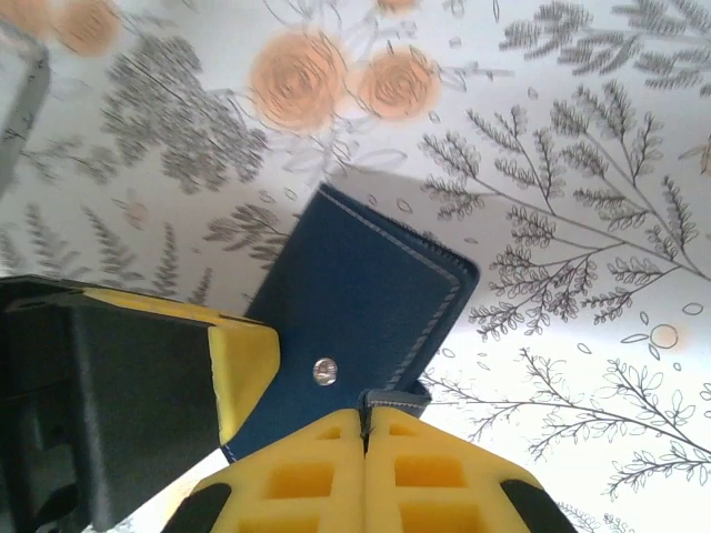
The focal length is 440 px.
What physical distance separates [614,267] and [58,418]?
181 millimetres

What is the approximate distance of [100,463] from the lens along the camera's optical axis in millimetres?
106

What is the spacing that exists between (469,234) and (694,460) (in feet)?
0.38

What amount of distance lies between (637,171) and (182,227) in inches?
7.23

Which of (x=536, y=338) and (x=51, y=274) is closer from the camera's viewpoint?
(x=536, y=338)

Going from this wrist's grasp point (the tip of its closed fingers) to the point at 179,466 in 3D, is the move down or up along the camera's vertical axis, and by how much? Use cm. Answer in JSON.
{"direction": "down", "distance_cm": 2.0}

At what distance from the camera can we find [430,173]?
171 millimetres

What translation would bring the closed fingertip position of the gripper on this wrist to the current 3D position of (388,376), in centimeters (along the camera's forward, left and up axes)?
(4.1, -0.8, 0.1)

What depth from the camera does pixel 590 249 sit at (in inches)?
6.35

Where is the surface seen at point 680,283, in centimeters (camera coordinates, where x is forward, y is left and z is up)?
(15.6, -11.7, -0.6)

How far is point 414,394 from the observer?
138mm

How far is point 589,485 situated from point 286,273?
0.460 feet

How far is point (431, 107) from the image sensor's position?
0.561ft

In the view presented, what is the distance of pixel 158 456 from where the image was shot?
0.376 ft

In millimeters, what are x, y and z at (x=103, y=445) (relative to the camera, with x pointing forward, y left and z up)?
(106, 63, -45)

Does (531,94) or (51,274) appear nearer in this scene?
(531,94)

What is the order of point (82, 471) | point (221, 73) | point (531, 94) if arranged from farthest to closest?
point (221, 73) → point (531, 94) → point (82, 471)

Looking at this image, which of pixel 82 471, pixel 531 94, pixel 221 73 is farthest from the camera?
pixel 221 73

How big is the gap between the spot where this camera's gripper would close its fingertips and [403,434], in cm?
1.6

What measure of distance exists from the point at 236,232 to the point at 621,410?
0.17m

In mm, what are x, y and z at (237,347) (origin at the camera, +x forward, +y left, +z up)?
(129, 36, -24)

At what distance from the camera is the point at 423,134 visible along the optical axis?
172mm

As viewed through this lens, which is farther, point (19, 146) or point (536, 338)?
point (19, 146)

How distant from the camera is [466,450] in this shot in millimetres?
72

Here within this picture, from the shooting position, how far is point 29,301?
0.11 m

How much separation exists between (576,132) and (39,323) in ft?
0.59

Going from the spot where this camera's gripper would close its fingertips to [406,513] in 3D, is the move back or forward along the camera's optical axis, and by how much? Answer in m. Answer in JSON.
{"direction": "back", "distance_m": 0.037}
